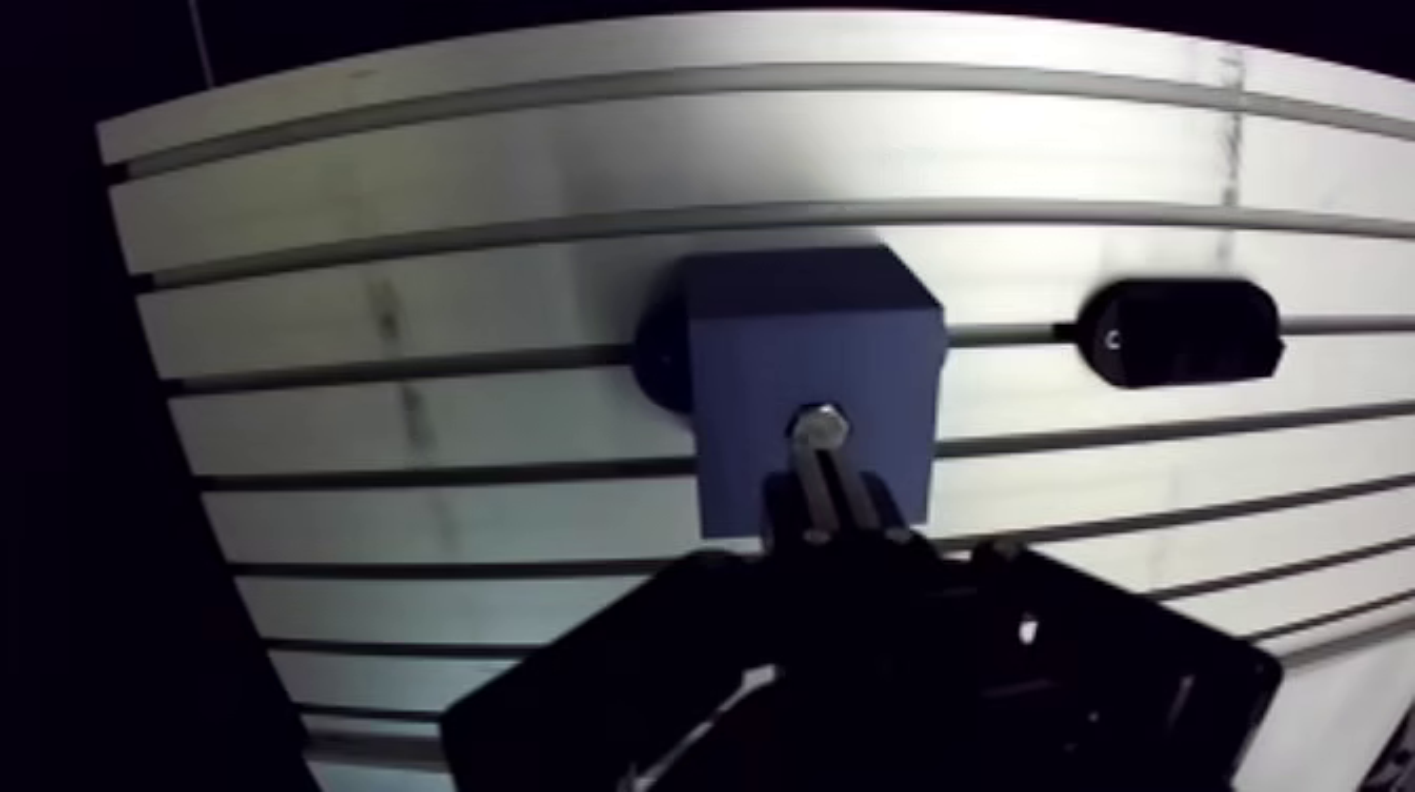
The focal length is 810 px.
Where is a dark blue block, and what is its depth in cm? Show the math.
Position in the image: (813, 321)
Opposite edges: (694, 397), (938, 383)
Size in pixels = sqrt((938 - 694)**2 + (397 - 383)**2) = 244 px
Actual size ~ 7.3 cm
Depth = focal length * actual size / size in pixels = 810 * 7.3 / 244 = 24.2 cm
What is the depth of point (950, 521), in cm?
33.8
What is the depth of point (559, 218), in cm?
28.9
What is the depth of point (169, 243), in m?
0.285
